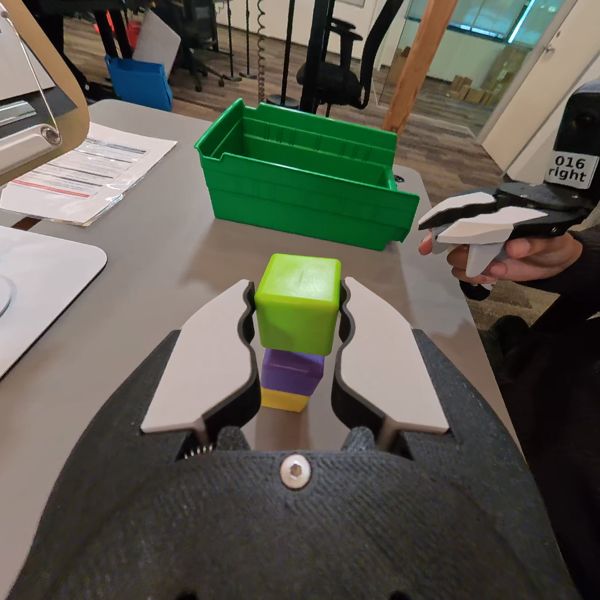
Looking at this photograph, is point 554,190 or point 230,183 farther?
point 230,183

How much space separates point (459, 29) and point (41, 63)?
568.7 centimetres

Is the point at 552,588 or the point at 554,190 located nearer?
the point at 552,588

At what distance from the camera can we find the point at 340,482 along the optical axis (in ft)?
0.159

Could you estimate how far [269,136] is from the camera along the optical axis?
0.459 m

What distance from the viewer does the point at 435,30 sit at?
1.948 metres

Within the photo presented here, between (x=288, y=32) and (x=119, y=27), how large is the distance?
1.465m

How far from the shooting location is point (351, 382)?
7.3 cm

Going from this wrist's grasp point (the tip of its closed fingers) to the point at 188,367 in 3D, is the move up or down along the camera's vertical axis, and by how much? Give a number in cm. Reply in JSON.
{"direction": "down", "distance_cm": 3.0}

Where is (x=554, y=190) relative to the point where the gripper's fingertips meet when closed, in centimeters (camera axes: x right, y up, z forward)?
(24.9, 9.7, 10.1)

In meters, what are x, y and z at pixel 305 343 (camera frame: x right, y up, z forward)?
(0.003, -0.024, 0.139)

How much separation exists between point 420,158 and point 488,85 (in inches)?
107.02

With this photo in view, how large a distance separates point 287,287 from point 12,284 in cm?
31.9

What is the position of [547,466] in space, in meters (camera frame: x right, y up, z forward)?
(0.241, -0.162, 0.245)

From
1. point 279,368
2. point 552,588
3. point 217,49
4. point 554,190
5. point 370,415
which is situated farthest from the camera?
point 217,49

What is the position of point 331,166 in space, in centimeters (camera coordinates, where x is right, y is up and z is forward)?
(6.1, 25.5, 48.2)

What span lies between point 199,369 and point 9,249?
37.2cm

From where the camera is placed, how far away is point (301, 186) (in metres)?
0.320

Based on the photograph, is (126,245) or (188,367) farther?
(126,245)

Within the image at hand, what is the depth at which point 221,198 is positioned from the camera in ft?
1.153

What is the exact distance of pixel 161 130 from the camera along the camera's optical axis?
20.87 inches

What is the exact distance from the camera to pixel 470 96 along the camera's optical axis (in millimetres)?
4201

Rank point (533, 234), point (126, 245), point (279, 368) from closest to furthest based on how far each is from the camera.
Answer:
point (279, 368) → point (533, 234) → point (126, 245)

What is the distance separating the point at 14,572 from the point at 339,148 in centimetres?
59.0

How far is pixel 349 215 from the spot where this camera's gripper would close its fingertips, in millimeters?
241

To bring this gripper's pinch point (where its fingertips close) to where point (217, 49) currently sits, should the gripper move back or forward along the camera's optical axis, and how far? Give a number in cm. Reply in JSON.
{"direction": "forward", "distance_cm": 366.8}

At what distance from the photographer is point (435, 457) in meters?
0.056
